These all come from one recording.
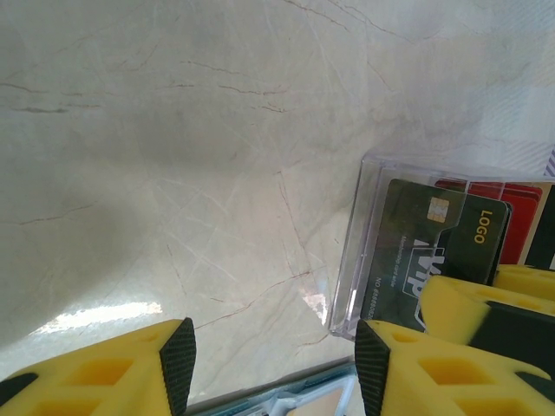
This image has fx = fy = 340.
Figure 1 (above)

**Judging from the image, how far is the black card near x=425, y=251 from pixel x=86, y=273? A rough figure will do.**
Approx. 150 millimeters

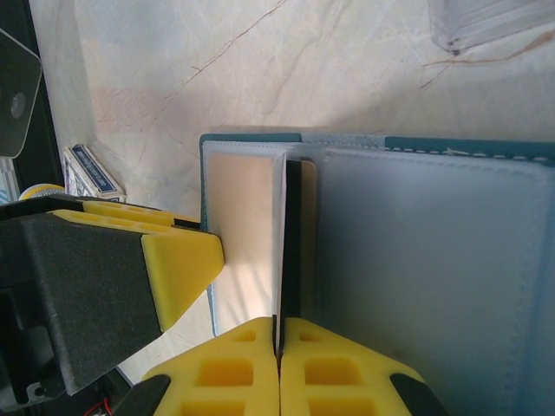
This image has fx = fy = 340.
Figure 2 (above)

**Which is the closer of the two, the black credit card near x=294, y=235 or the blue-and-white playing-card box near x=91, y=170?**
The black credit card

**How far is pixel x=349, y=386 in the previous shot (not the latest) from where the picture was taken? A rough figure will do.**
Approx. 217 millimeters

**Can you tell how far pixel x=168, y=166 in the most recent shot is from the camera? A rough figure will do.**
Approx. 194 millimeters

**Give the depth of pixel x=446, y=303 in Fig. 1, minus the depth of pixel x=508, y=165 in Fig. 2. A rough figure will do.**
67 millimeters

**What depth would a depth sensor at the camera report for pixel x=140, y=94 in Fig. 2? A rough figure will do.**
Approx. 204 millimeters

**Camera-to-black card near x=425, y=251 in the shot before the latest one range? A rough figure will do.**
Approx. 171 millimeters

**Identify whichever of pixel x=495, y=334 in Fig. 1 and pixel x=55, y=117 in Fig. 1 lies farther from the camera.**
Pixel x=495, y=334 in Fig. 1

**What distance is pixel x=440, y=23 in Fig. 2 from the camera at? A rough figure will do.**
Approx. 80 millimeters

